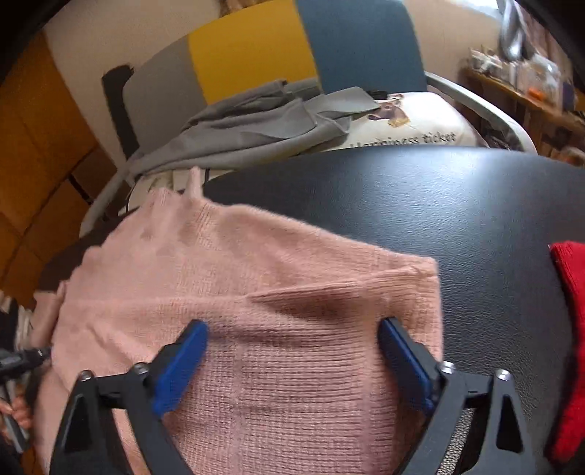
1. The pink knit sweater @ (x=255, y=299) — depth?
~13.1 cm
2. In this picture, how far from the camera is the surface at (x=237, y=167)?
~51.2 cm
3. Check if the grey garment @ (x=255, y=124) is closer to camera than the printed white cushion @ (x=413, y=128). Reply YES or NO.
NO
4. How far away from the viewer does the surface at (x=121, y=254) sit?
~22.4 cm
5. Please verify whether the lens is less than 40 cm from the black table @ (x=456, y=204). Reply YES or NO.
YES
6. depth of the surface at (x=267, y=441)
~8.6 cm
